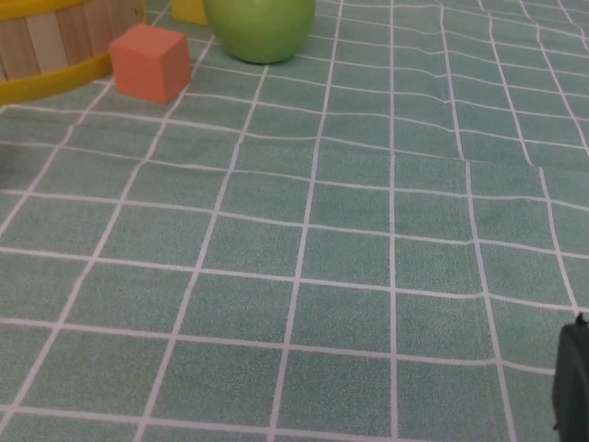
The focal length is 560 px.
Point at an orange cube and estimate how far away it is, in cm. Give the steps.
Location: (150, 61)
Edge pixels: (143, 100), (156, 27)
Apparent size = √((156 - 143)² + (100 - 27)²) = 74 px
True size ≈ 4.8 cm
Distance from the camera = focal length × true size / apparent size = 560 × 4.8 / 74 = 36.3 cm
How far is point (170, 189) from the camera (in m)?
0.311
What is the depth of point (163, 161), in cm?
32.7
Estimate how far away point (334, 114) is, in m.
0.391
